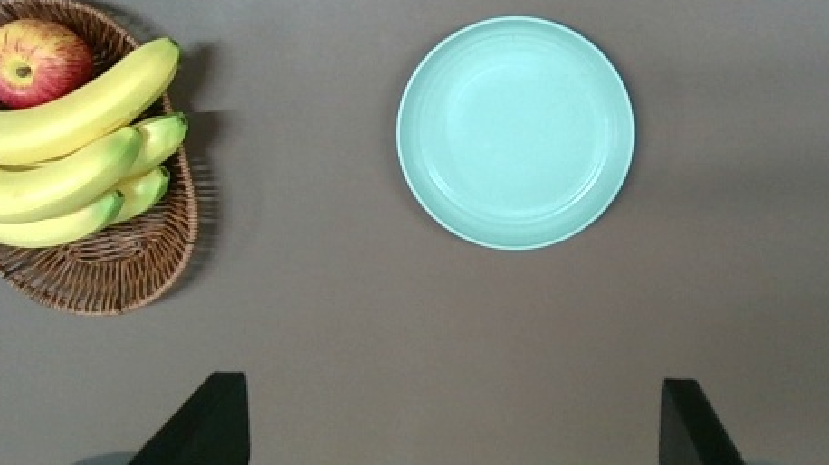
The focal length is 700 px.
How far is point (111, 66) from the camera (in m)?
0.587
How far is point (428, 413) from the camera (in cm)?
67.3
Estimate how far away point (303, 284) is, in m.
0.646
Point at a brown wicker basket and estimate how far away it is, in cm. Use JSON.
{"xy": [114, 265], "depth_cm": 62.9}
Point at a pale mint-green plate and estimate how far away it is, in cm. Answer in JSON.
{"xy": [514, 134], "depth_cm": 61.0}
